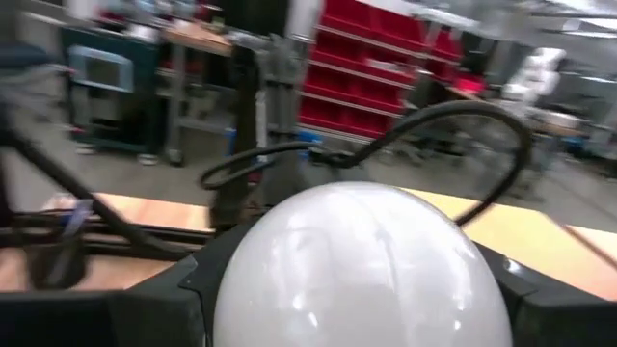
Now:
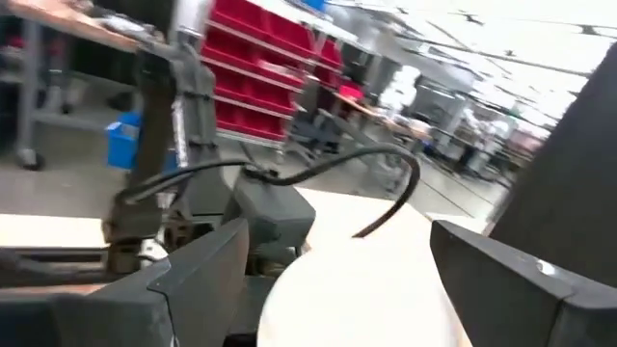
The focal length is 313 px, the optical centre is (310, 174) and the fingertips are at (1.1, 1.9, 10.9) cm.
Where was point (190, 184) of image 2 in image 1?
[266, 173]
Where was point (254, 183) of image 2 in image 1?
[320, 166]
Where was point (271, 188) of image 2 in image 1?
[339, 171]
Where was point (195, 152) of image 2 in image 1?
[274, 142]
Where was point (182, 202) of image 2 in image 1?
[258, 191]
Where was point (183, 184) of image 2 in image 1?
[261, 173]
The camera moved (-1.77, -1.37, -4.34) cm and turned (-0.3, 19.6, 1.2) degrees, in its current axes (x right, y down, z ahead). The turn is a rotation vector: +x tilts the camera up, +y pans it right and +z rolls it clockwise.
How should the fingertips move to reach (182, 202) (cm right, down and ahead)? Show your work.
Match in image 1: (258, 191)
Lens distortion: small
Without the rotation = (258, 191) rotated by (0.3, -19.6, -1.2) degrees = (137, 194)
Shift in x = 137 - 182 = -45 px
Pixels from centre = 137 - 310 = -173 px
Depth = (focal length * move right - pixels from centre * move ahead) / shift = (313 * (-1.77) - (-173) * (-4.34)) / (-45) = (-554.01 - 750.82) / (-45) = -1304.83 / (-45) = 29.0 cm
Right of the camera = (x - centre x) * depth / focal length = (182 - 310) * 29.0 / 313 = -11.9 cm
Down from the camera = (y - centre y) * depth / focal length = (202 - 174) * 29.0 / 313 = 2.6 cm
From the fingertips = (right, down, depth) - fingertips = (-11.9, 2.6, 29.0) - (1.1, 1.9, 10.9) = (-13.0, 0.7, 18.1) cm
Between the fingers? no
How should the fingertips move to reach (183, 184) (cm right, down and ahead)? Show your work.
Match in image 1: (261, 173)
Lens distortion: small
Without the rotation = (261, 173) rotated by (0.3, -19.6, -1.2) degrees = (140, 173)
Shift in x = 140 - 183 = -43 px
Pixels from centre = 140 - 310 = -170 px
Depth = (focal length * move right - pixels from centre * move ahead) / shift = (313 * (-1.77) - (-170) * (-4.34)) / (-43) = (-554.01 - 737.8) / (-43) = -1291.81 / (-43) = 30.0 cm
Right of the camera = (x - centre x) * depth / focal length = (183 - 310) * 30.0 / 313 = -12.2 cm
Down from the camera = (y - centre y) * depth / focal length = (184 - 174) * 30.0 / 313 = 1.0 cm
From the fingertips = (right, down, depth) - fingertips = (-12.2, 1.0, 30.0) - (1.1, 1.9, 10.9) = (-13.3, -0.9, 19.1) cm
Between the fingers? no
